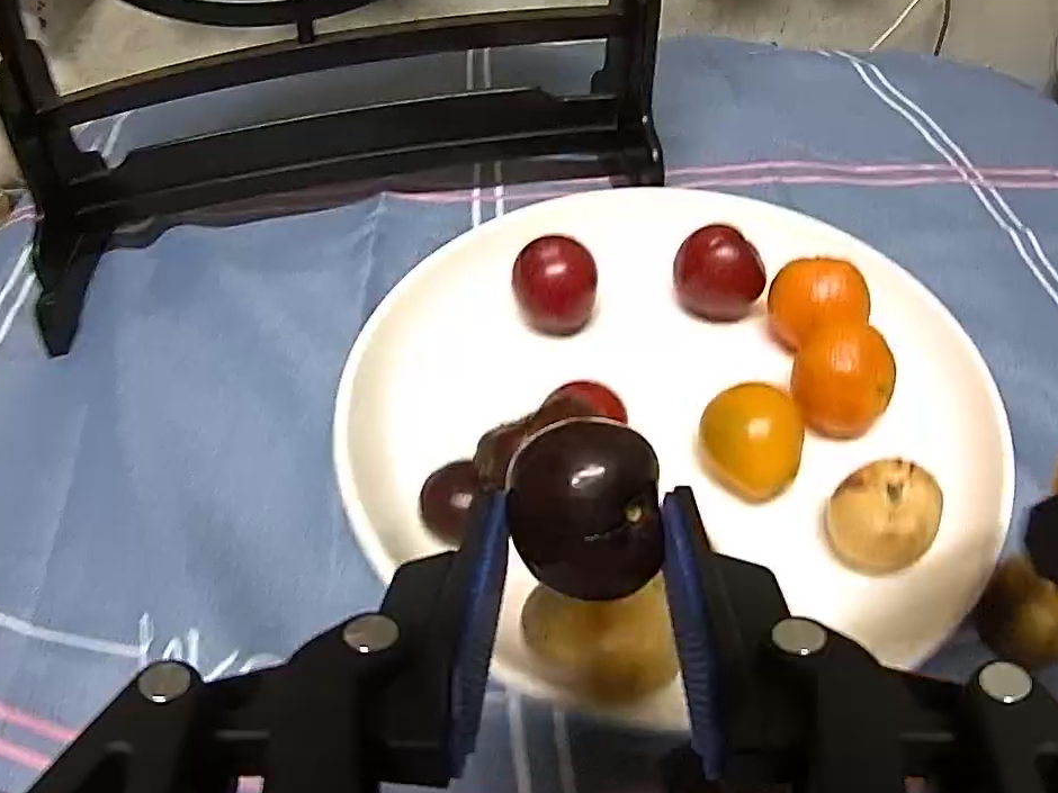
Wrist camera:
(1) How wide is the small dark purple round fruit at [583, 510], so I know how far to open the claw?
A: 26 mm
B: 46 mm
Solution: A
(2) i need the depth for the round white plate
A: 282 mm
B: 199 mm
C: 400 mm
Solution: A
(3) i need the depth for the orange at [840, 368]
A: 493 mm
B: 243 mm
C: 120 mm
Solution: B
(4) How far from the camera would you say the small dark purple round fruit at [583, 510] is?
A: 109 mm
B: 156 mm
Solution: A
